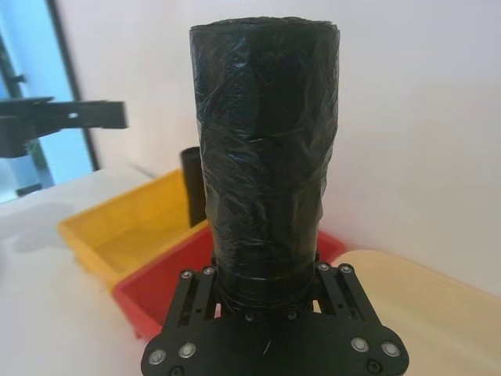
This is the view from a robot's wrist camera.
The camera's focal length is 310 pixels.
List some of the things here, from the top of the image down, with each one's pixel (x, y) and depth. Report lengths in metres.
- black cylinder: [190, 157]; 0.430 m
- yellow plastic bin: [113, 239]; 0.522 m
- red plastic bin: [145, 297]; 0.376 m
- beige tray: [447, 327]; 0.351 m

